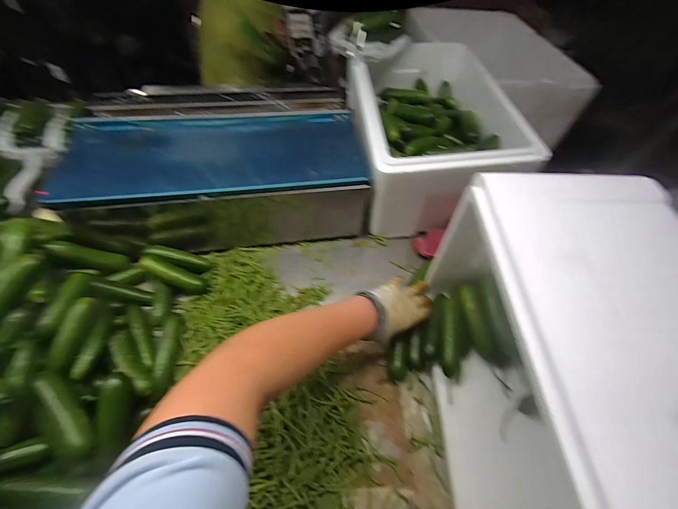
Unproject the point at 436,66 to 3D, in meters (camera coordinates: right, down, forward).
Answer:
(0.240, -0.463, 0.738)

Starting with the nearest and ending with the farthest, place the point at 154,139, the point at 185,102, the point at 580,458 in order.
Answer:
1. the point at 580,458
2. the point at 154,139
3. the point at 185,102

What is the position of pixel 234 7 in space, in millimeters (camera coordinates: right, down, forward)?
(-310, -733, 887)

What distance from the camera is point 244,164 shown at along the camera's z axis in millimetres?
501

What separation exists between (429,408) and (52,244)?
0.63 metres

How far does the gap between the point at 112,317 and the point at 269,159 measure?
35.2 cm

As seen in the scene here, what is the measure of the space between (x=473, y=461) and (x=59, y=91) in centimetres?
162.8

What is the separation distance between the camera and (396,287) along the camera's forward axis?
1.588ft

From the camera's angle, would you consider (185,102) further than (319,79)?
No

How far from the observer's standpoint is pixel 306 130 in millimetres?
571

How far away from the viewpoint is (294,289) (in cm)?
56.4

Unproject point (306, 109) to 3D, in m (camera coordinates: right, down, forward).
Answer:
(-0.066, -0.292, 0.604)

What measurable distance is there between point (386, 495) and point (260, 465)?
17.3cm

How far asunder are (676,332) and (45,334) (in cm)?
74.1

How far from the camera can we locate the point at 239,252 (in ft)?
1.90

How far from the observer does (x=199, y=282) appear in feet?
1.71

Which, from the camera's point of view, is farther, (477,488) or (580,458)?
(477,488)

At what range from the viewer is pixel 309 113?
1.949 ft

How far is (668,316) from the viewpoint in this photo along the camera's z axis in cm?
29.8

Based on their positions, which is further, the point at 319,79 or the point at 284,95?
the point at 319,79

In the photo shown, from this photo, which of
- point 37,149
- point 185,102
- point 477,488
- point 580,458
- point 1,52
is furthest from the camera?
point 1,52

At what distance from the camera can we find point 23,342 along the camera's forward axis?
0.39m

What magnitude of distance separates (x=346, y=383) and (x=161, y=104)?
60.7cm
